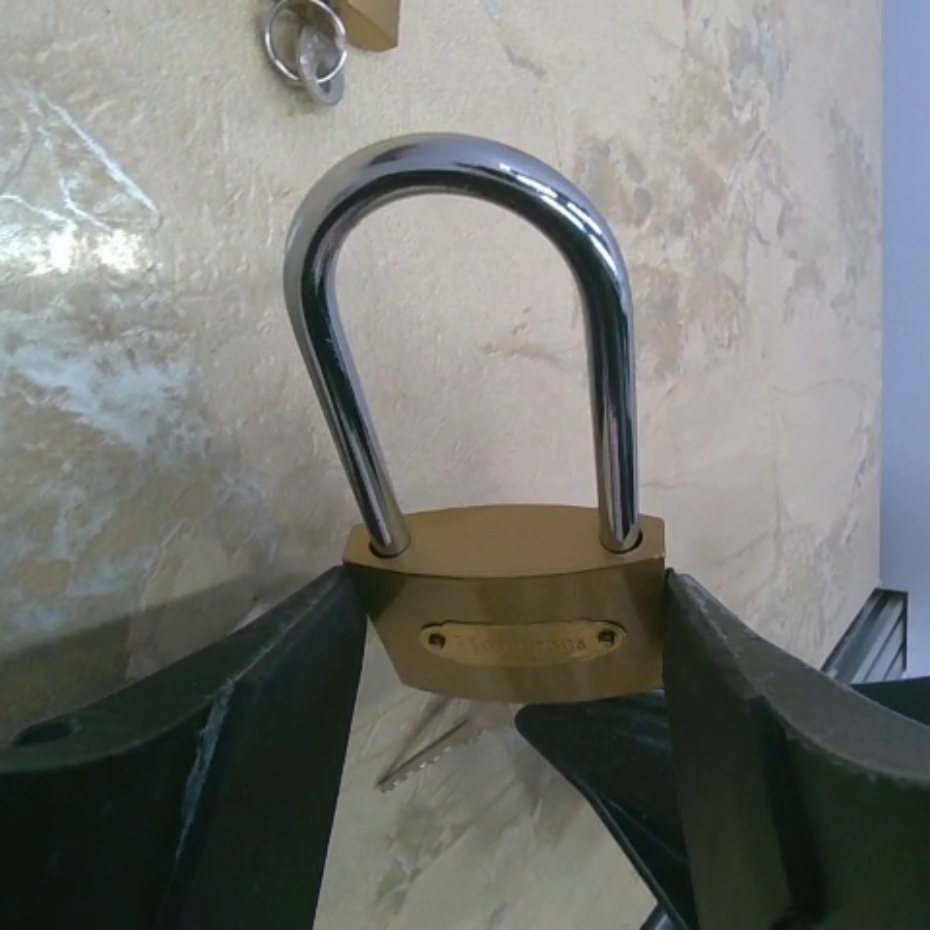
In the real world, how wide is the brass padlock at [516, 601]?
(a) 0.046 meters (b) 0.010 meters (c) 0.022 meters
(a)
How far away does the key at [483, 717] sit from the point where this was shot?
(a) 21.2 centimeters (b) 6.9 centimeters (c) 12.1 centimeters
(a)
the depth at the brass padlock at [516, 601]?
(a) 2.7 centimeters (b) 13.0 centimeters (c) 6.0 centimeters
(b)
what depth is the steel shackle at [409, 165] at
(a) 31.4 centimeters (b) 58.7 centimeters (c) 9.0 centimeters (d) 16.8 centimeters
(c)
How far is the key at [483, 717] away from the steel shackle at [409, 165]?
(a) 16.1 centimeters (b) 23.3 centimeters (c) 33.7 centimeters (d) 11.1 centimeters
(a)
